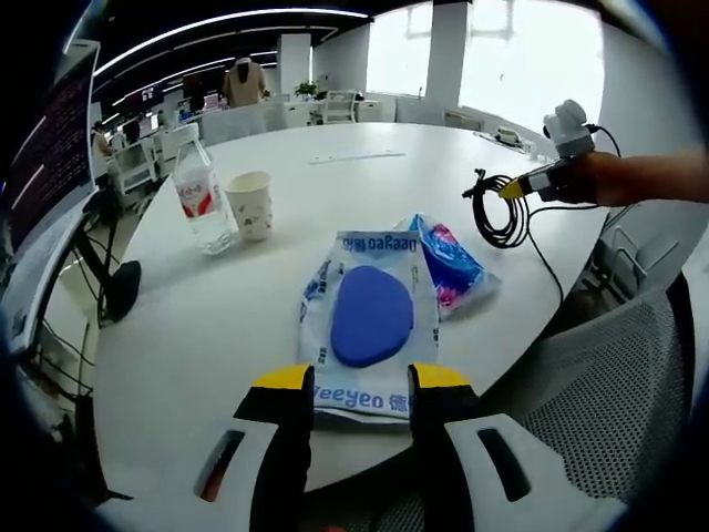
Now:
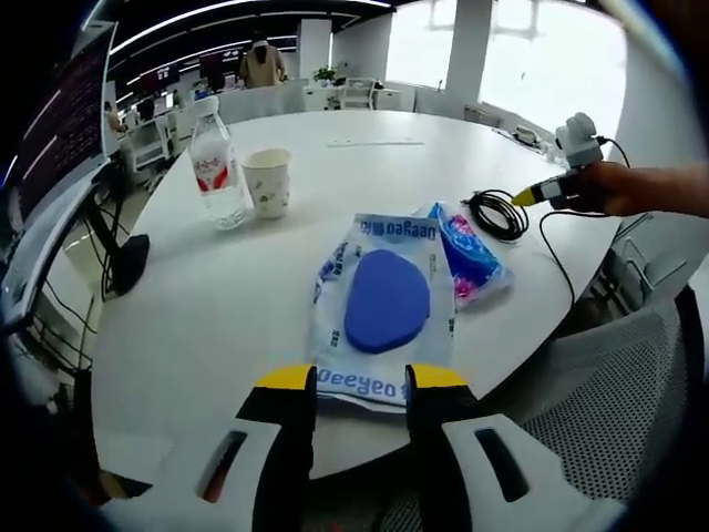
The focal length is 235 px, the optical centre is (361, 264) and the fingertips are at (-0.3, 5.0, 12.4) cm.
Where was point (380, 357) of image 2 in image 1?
[366, 370]
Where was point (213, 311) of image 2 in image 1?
[205, 335]
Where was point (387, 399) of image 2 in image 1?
[375, 411]
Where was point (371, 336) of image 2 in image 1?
[357, 350]
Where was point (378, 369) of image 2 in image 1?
[365, 382]
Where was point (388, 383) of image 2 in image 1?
[375, 395]
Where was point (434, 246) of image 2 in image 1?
[416, 258]
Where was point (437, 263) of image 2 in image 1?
[419, 274]
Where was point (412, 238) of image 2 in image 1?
[394, 252]
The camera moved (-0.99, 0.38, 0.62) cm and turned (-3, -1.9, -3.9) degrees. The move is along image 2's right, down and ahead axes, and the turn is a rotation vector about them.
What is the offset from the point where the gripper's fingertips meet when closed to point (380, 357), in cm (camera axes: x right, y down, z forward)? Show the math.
In image 1: (366, 370)
Lens distortion: too large to triangulate
Estimated depth ≈ 17.3 cm
Right of the camera ≈ 1.5 cm
Down from the camera ≈ 7.3 cm
From the fingertips = (right, down, depth) − fingertips = (1.5, 7.3, 17.3) − (-0.3, 5.0, 12.4) = (1.8, 2.3, 4.9) cm
Between the fingers? no
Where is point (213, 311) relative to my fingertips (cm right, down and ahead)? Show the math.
In image 1: (205, 335)
Lens distortion: too large to triangulate
Estimated depth ≈ 19.1 cm
Right of the camera ≈ -14.4 cm
Down from the camera ≈ 4.6 cm
From the fingertips = (right, down, depth) − fingertips = (-14.4, 4.6, 19.1) − (-0.3, 5.0, 12.4) = (-14.1, -0.4, 6.7) cm
Between the fingers? no
